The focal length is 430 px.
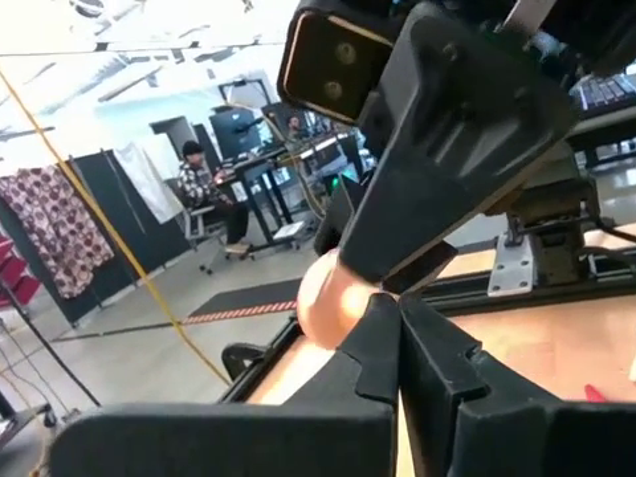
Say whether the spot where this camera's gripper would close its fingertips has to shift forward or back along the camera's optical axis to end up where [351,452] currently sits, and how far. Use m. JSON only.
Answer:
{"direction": "back", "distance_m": 0.073}

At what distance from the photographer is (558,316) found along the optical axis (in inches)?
16.68

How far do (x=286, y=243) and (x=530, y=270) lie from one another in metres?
3.99

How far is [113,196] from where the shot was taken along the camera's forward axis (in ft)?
17.19

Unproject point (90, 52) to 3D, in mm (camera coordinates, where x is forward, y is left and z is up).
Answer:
(4780, 2382, 1966)

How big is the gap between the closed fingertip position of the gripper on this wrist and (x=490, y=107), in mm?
71

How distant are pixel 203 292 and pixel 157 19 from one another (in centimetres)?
308.8

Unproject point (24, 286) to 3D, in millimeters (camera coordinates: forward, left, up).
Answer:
(4994, 3188, -532)

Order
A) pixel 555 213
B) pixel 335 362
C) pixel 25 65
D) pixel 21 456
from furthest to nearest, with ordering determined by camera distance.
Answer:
1. pixel 25 65
2. pixel 21 456
3. pixel 555 213
4. pixel 335 362

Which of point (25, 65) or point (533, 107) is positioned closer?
point (533, 107)

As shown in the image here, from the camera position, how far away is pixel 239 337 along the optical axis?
9.362 feet

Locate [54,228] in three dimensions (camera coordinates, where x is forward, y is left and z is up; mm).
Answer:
(4678, 2686, 100)

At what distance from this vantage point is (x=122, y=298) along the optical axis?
5.17 metres

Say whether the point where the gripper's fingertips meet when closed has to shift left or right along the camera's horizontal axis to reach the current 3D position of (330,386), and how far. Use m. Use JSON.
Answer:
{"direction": "left", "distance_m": 0.019}

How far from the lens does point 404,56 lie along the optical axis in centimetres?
13.2

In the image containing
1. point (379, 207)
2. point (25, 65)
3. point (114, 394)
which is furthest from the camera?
point (25, 65)

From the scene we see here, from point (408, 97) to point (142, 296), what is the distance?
526.4 cm

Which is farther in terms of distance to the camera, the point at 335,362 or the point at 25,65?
the point at 25,65

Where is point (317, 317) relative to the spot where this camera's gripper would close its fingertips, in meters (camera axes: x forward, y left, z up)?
(0.024, 0.021, -0.004)

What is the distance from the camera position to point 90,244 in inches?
194.24

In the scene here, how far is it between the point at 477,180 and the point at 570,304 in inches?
15.39

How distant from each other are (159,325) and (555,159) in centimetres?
376.9

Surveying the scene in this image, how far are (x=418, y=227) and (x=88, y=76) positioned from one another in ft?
19.27

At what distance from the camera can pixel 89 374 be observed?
3311mm

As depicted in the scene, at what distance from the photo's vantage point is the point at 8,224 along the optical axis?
14.666ft

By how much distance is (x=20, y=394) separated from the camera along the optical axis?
10.008ft

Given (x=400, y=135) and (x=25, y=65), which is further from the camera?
(x=25, y=65)
